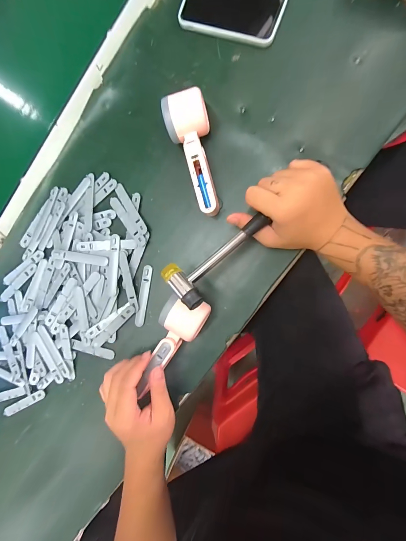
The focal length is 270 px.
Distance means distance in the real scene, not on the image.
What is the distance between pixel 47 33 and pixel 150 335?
1.72 meters

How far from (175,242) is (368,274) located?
10.13 inches

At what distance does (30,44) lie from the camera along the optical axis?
4.239ft

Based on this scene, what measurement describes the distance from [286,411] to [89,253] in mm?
415

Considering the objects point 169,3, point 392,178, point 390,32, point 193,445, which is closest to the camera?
point 390,32

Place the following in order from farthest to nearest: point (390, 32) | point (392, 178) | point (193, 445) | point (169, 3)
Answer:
point (193, 445), point (392, 178), point (169, 3), point (390, 32)

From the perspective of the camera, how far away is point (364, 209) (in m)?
0.59

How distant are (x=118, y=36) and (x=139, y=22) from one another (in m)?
0.04

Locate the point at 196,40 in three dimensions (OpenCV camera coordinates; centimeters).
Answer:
(-1.0, -34.3, 39.7)

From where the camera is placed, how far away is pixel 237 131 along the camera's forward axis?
0.39 meters

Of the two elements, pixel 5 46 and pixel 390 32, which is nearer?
pixel 390 32

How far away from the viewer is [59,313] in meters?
0.43

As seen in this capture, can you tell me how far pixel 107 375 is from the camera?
0.37 meters

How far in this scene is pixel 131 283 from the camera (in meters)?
0.41

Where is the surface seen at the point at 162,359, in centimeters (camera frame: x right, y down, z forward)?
(-5.6, 12.2, 36.5)

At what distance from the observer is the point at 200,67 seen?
0.40 metres

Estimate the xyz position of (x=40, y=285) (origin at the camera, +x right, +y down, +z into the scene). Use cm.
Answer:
(-27.4, 2.6, 45.0)

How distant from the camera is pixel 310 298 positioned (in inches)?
17.01

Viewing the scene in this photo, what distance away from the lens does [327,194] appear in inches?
12.27

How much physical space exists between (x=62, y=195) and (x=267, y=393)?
501 mm

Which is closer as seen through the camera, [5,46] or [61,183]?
[61,183]

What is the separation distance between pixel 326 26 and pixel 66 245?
492 mm
